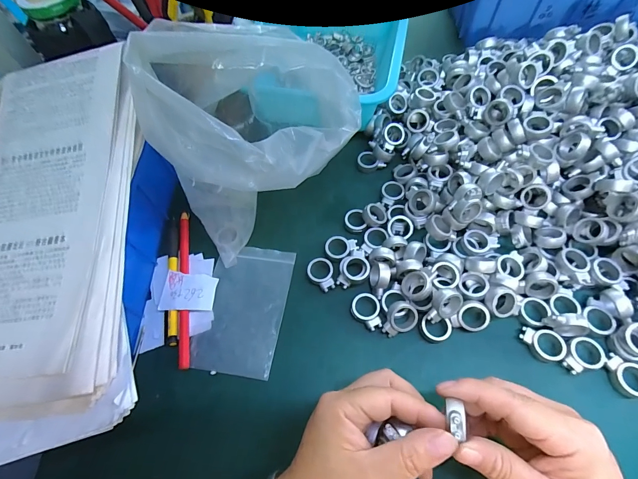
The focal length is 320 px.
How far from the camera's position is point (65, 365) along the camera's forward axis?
18.8 centimetres

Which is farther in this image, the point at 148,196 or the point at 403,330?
the point at 148,196

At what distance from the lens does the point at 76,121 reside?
246 mm

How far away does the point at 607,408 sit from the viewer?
26.2 cm

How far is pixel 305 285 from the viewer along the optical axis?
1.042ft

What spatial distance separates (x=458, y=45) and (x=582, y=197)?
11.91 inches

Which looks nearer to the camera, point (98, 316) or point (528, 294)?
point (98, 316)

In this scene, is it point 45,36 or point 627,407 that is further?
point 45,36

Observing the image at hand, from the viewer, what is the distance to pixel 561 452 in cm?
17.8

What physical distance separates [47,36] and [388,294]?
39.2 cm

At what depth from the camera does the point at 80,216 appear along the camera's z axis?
0.226m

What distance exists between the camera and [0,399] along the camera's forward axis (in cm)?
19.6

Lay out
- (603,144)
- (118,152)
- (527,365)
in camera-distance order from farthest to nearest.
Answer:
(603,144) > (527,365) > (118,152)

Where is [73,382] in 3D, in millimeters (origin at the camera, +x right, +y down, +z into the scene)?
(-142, 82, 185)

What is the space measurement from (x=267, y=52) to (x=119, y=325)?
228mm

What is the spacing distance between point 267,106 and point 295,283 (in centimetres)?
18.9

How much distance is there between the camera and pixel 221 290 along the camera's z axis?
1.036ft

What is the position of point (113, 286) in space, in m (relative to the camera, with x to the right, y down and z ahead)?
(-0.134, 0.030, 0.209)

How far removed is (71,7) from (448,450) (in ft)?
1.467

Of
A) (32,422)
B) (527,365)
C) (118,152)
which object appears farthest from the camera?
(527,365)

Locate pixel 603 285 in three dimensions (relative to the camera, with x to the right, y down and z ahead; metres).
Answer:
(0.256, 0.041, 0.289)

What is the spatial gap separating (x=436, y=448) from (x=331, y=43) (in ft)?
1.724

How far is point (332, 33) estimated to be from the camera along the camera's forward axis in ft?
1.647
